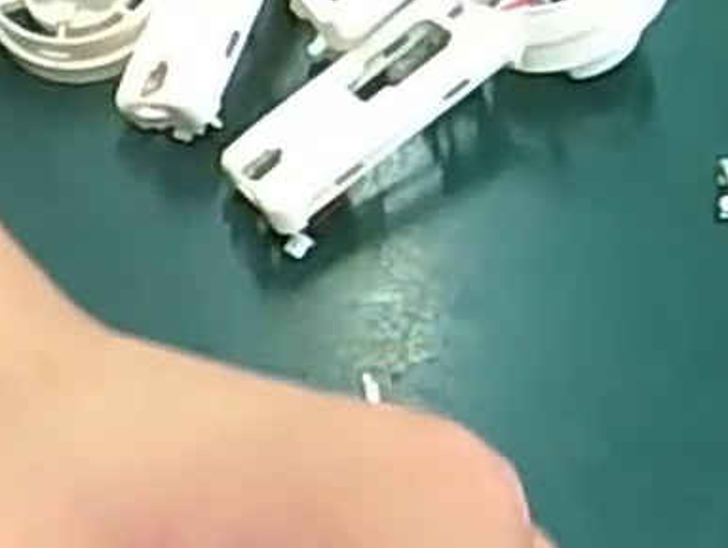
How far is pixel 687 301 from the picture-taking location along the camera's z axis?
0.271 m

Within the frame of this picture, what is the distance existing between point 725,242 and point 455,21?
0.065 metres

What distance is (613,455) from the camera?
0.257 meters

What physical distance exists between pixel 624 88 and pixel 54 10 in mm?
114

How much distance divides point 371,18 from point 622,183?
0.190 feet

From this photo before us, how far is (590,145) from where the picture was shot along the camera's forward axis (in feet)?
0.936

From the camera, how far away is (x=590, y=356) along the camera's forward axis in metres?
0.266

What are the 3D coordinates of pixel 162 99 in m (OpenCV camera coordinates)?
(-0.037, -0.032, 0.267)

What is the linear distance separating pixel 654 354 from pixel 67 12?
13.2cm

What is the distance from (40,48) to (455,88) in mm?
83

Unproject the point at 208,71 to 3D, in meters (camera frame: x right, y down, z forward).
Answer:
(-0.029, -0.038, 0.270)

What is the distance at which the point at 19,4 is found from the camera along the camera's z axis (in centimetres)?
28.7

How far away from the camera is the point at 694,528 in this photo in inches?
9.81

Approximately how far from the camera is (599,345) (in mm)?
267

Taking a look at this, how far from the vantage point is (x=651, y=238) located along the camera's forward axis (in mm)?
276

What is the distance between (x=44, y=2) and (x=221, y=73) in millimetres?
43

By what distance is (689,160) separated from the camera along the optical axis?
0.927 ft

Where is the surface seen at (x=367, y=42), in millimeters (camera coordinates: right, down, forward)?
(1, -43, 271)
